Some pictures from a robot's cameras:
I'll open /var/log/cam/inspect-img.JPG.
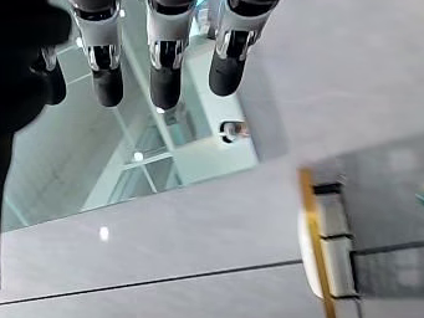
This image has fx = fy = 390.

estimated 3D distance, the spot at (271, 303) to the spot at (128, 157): 349 millimetres
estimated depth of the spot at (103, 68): 185 millimetres
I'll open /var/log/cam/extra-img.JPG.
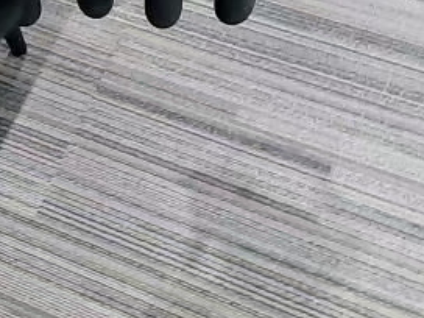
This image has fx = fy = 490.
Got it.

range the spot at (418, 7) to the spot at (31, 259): 633 millimetres
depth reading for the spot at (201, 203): 618 millimetres
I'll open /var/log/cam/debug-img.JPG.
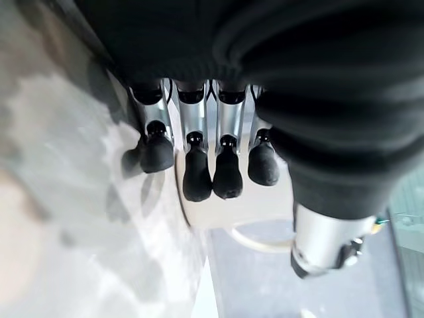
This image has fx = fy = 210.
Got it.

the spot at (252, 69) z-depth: 63 millimetres
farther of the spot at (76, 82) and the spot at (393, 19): the spot at (76, 82)
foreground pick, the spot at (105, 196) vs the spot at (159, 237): the spot at (105, 196)
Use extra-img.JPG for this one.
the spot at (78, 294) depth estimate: 563 millimetres
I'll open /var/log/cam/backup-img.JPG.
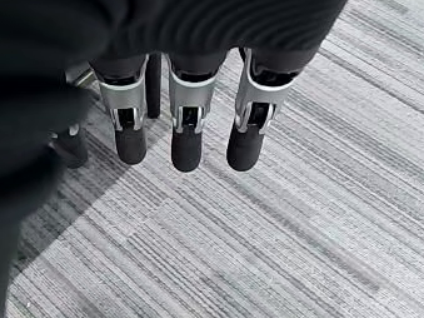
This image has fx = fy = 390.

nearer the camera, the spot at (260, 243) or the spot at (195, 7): the spot at (195, 7)
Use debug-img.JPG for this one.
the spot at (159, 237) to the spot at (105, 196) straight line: 68 millimetres
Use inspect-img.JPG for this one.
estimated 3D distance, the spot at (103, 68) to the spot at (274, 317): 614 millimetres
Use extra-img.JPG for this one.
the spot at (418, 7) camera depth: 754 millimetres
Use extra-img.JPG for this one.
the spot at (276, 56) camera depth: 704 millimetres
